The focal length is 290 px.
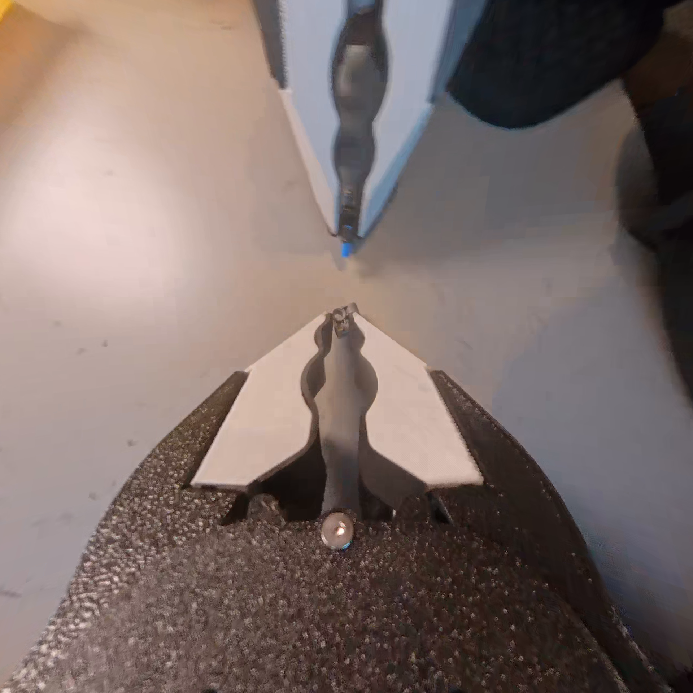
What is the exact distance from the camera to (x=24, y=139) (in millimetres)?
169

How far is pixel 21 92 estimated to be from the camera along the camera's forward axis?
174 millimetres

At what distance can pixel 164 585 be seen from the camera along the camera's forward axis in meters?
0.04

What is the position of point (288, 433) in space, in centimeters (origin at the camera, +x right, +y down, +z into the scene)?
(-1.5, 2.2, 7.5)

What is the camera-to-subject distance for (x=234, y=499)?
0.06 m

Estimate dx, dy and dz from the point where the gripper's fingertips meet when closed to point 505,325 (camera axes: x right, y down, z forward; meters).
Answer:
(0.095, 0.002, 0.021)

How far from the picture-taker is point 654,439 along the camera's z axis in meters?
0.17

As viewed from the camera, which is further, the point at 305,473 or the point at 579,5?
the point at 579,5

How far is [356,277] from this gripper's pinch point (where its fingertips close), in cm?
3.3

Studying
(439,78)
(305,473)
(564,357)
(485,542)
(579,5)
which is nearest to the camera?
(485,542)

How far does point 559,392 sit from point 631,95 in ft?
0.76

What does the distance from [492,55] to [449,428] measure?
0.792 feet

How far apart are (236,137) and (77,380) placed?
166mm

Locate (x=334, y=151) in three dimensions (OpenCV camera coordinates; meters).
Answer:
(-0.006, -0.093, 0.138)

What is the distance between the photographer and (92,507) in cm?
13.8

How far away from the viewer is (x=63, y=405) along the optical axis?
145 millimetres

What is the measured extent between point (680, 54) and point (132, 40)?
0.40 m

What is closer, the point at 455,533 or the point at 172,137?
the point at 455,533

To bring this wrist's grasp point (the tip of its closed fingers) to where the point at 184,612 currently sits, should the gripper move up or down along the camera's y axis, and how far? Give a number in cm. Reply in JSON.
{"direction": "down", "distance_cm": 5.3}

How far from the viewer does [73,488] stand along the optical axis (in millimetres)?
139

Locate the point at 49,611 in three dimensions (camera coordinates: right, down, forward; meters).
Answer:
(-0.132, 0.117, 0.129)

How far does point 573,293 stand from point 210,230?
0.22 m

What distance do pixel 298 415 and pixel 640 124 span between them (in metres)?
0.32

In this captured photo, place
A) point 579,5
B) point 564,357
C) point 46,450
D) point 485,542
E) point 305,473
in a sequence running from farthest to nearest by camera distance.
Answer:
point 579,5 > point 564,357 > point 46,450 > point 305,473 > point 485,542

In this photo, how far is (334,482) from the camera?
15.0cm

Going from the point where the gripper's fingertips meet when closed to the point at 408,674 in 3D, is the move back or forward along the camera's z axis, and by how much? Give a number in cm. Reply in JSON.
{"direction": "back", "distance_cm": 11.5}
